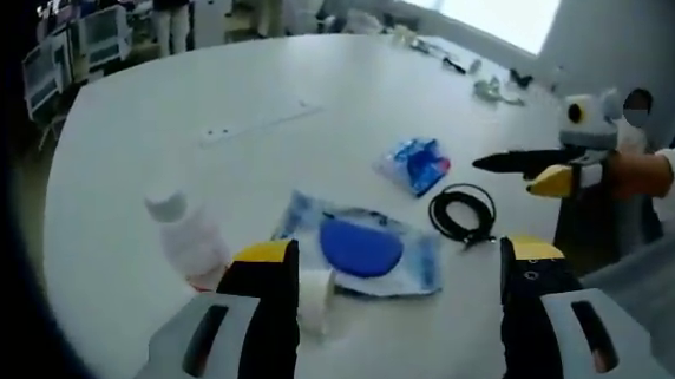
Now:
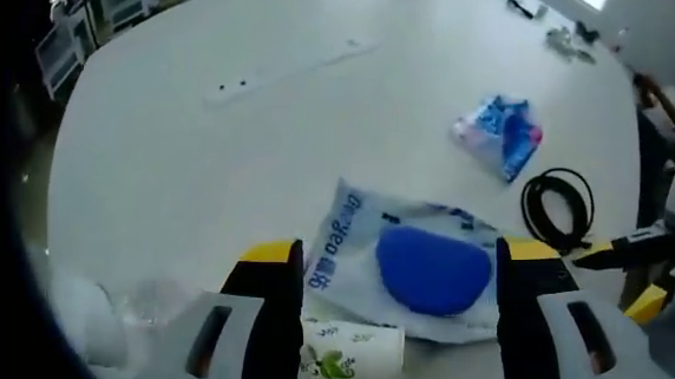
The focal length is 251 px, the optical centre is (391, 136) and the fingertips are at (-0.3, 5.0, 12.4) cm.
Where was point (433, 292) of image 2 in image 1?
[360, 262]
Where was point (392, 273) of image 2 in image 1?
[330, 249]
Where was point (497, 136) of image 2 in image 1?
[405, 163]
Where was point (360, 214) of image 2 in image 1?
[308, 211]
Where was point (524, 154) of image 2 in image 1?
[433, 177]
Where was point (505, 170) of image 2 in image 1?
[415, 188]
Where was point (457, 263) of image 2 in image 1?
[376, 245]
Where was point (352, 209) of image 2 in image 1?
[303, 207]
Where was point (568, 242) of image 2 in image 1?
[472, 236]
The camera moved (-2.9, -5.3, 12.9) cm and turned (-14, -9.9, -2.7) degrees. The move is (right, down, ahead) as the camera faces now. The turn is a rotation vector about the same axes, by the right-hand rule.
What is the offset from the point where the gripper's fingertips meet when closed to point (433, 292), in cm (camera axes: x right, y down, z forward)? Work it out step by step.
Match in image 1: (360, 262)
Lens distortion: too large to triangulate
Estimated depth ≈ 17.9 cm
Right of the camera ≈ 3.5 cm
Down from the camera ≈ 13.0 cm
From the fingertips = (right, down, depth) − fingertips = (3.5, 13.0, 17.9) − (-0.3, 5.0, 12.4) = (3.8, 8.0, 5.5) cm
Is that point where the fingertips would close? no
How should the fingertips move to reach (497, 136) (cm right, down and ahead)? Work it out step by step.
Match in image 1: (405, 163)
Lens distortion: too large to triangulate
Estimated depth ≈ 27.2 cm
Right of the camera ≈ 12.2 cm
Down from the camera ≈ 0.0 cm
From the fingertips = (right, down, depth) − fingertips = (12.2, 0.0, 27.2) − (-0.3, 5.0, 12.4) = (12.5, -5.0, 14.8) cm
Is that point where the fingertips would close? no
